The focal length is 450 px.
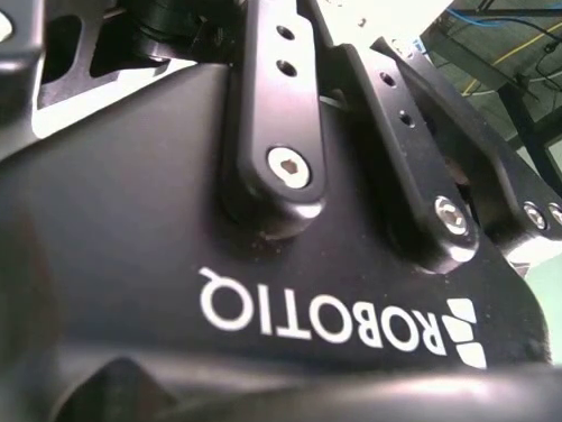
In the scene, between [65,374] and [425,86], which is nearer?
[65,374]

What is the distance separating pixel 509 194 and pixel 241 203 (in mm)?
76

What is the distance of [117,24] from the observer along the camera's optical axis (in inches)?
4.62

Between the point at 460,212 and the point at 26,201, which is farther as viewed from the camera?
the point at 460,212

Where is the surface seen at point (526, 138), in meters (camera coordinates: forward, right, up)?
(1.500, 0.818, 0.241)

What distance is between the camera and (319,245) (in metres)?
0.080

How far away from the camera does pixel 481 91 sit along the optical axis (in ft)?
4.923

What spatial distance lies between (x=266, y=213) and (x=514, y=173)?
8.1 centimetres

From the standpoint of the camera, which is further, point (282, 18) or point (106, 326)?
point (282, 18)

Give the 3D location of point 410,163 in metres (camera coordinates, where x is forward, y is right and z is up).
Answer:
(0.093, 0.027, 0.010)

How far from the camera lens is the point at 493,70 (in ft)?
4.667

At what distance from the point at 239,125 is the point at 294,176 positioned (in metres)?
0.014

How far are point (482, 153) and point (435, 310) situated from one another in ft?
0.187

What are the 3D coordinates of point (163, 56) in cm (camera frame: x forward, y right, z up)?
(12.5, -3.4, 4.4)

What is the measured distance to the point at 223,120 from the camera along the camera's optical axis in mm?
86

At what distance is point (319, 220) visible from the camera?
8.3cm

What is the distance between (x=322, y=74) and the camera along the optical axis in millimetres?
122

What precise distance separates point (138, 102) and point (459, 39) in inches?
56.45

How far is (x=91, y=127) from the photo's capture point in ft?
0.236

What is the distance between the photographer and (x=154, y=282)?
6.2 centimetres

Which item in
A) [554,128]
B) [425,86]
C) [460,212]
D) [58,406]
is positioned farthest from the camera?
[554,128]

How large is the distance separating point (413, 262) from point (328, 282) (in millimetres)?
22

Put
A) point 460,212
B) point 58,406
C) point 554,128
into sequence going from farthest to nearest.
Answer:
point 554,128
point 460,212
point 58,406
